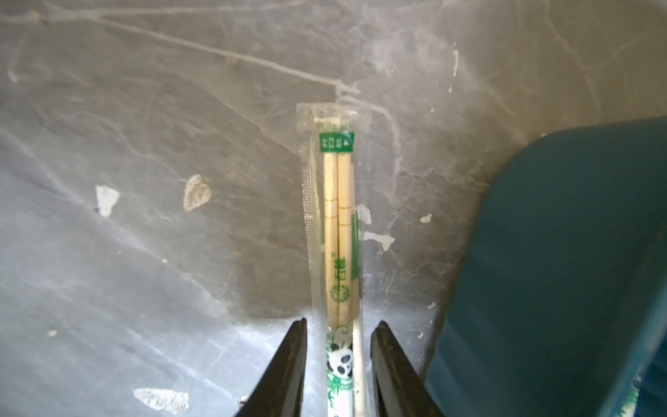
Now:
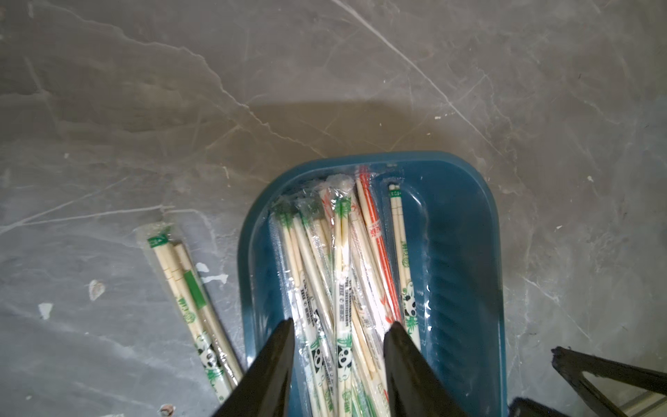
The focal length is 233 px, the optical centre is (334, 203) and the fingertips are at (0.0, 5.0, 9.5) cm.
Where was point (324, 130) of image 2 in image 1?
[616, 51]
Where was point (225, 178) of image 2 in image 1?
[450, 74]
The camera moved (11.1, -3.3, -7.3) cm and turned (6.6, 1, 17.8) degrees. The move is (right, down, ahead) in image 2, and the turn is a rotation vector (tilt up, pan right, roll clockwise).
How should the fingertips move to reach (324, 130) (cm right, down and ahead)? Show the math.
Match in image 1: (616, 51)
Lens distortion: small
Without the rotation = (616, 51) rotated by (-6.6, -1, -17.8) degrees = (535, 20)
Disparity in x = 535 - 324 = 211 px
Pixels from centre = 535 - 334 = 201 px
Depth = (focal length * move right - pixels from centre * move ahead) / disparity = (233 * 11.1 - 201 * (-7.3)) / 211 = (2586.3 - (-1467.3)) / 211 = 4053.6 / 211 = 19.2 cm
Right of the camera ~ -0.8 cm
Down from the camera ~ -5.6 cm
Offset = (right, down, depth) - fingertips = (-0.8, -5.6, 19.2) - (0.0, 5.0, 9.5) = (-0.8, -10.6, 9.7) cm
Between the fingers? no
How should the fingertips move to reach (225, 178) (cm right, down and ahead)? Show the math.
Match in image 1: (450, 74)
Lens distortion: small
Without the rotation = (450, 74) rotated by (-6.6, -1, -17.8) degrees = (400, 81)
Disparity in x = 400 - 225 = 175 px
Pixels from centre = 400 - 334 = 66 px
Depth = (focal length * move right - pixels from centre * move ahead) / disparity = (233 * 11.1 - 66 * (-7.3)) / 175 = (2586.3 - (-481.8)) / 175 = 3068.1 / 175 = 17.5 cm
Right of the camera ~ -8.2 cm
Down from the camera ~ -1.7 cm
Offset = (right, down, depth) - fingertips = (-8.2, -1.7, 17.5) - (0.0, 5.0, 9.5) = (-8.2, -6.7, 8.0) cm
Between the fingers? no
